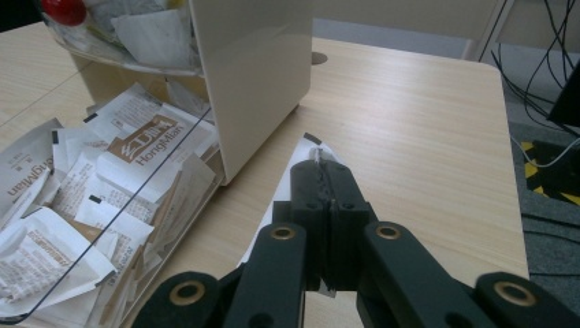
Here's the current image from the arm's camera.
From this vantage point, how far off is pixel (59, 224) in millimeters? Roughly is fine. Tell me briefly.

Around 159 millimetres.

Of pixel (565, 268) and the box wall at (252, 75), which lies nearer to the camera? Tell me briefly.

The box wall at (252, 75), I think.

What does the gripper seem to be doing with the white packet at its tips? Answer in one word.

Grasping

Need depth of pixel (542, 55) from the camera. In millimeters, please. Roughly is fine. Tell me briefly.

Looks like 1356 millimetres.

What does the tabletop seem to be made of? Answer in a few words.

Light wood or wood laminate

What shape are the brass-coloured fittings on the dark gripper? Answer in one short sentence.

They are round rings.

need distance the box wall at (252, 75) to pixel (541, 47)
In millimeters, please. Roughly is fine. Answer in a sentence.

My estimate is 1503 millimetres.

